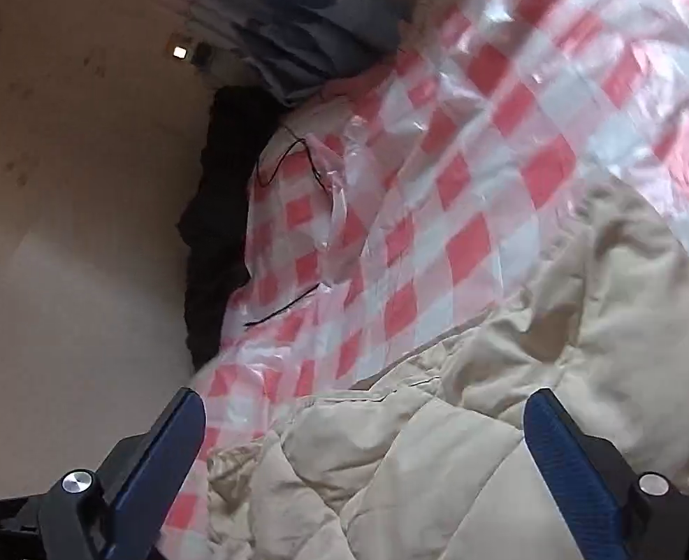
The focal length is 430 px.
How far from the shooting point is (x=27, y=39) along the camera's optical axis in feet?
3.226

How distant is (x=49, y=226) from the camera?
3.097ft

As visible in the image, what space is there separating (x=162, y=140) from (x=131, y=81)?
225 millimetres

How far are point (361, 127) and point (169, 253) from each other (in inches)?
26.21

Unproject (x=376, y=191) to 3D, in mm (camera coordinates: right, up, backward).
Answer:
(48, 132, -629)

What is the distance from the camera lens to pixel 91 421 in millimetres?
814

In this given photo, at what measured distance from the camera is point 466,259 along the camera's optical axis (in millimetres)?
369

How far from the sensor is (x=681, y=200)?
0.178 meters

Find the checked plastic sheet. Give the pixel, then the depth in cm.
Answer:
(678,65), 19.7 cm

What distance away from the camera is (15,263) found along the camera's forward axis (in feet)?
2.799

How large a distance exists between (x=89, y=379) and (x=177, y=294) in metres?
0.326

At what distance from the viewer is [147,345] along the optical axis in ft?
3.171

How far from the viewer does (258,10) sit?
2.576 feet

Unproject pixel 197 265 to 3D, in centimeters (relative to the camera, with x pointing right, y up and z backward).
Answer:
(-31.8, 3.1, -89.0)

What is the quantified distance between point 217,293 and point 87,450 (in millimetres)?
478

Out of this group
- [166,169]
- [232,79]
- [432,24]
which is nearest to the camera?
[432,24]

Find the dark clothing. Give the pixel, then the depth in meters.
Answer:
[216, 240], 0.883 meters

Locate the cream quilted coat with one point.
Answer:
[468, 484]

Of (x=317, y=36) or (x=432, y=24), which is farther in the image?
(x=317, y=36)

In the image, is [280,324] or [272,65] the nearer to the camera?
[280,324]
